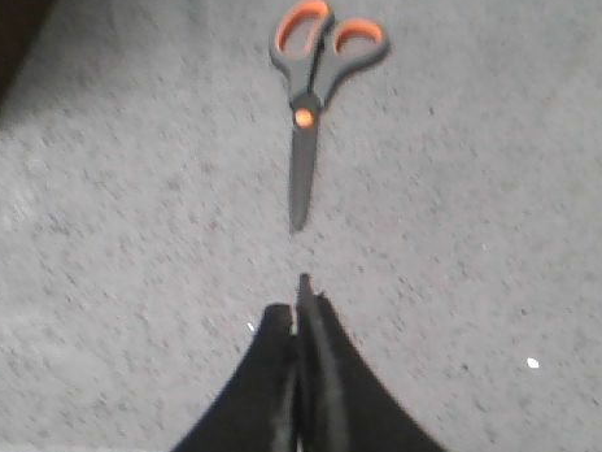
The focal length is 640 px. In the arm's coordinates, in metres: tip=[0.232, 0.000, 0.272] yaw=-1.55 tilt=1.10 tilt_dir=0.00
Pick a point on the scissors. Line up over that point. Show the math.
Scissors: pixel (314, 68)
Spot straight below the gripper: below the picture
Error right in the picture ≈ 0.019 m
Error up in the picture ≈ 0.280 m
Picture right, in the arm's axes = (cos(yaw), sin(yaw)) = (cos(-1.55), sin(-1.55)) = (0.021, -1.000)
Picture up, in the arm's axes = (-sin(yaw), cos(yaw)) = (1.000, 0.021)
Move = error right × picture right + error up × picture up = 0.019 × (0.021, -1.000) + 0.280 × (1.000, 0.021) = (0.280, -0.013) m
New position = tip + move = (0.232, 0.000) + (0.280, -0.013) = (0.512, -0.013) m
Length of the move = √(0.280² + (-0.013)²) = 0.280 m
Lined up already (within 0.02 m)? 0.280 ≥ 0.02, so no
